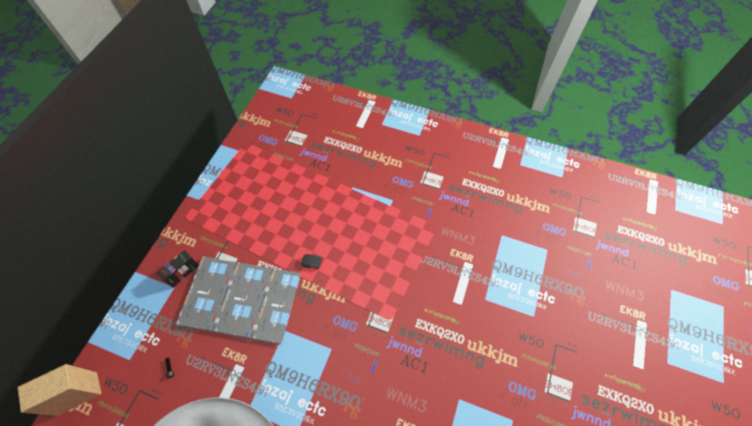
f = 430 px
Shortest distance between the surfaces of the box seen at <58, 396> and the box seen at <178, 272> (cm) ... 17.6 centimeters
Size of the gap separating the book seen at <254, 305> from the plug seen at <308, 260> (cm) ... 1.4 centimeters
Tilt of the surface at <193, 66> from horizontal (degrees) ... 90°
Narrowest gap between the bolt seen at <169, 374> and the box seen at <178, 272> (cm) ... 12.6 centimeters
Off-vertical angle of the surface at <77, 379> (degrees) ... 0°
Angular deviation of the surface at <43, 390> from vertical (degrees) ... 90°
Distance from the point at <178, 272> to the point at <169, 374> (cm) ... 17.5 centimeters
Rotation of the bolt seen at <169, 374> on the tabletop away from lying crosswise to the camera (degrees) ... 68°
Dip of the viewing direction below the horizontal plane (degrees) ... 62°
